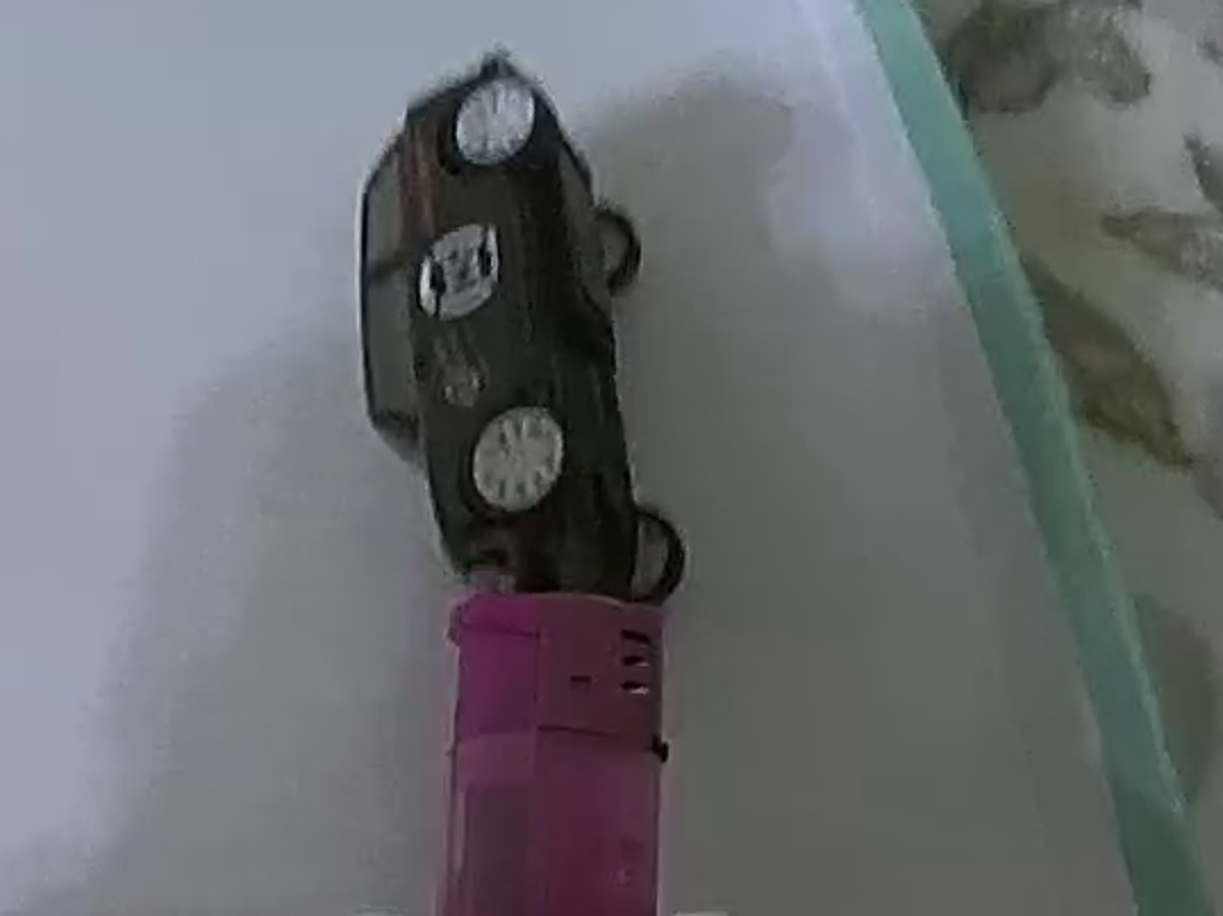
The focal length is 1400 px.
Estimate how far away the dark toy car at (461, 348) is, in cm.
15.8
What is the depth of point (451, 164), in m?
0.156
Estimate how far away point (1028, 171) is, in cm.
19.2
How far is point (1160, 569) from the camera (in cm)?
17.0
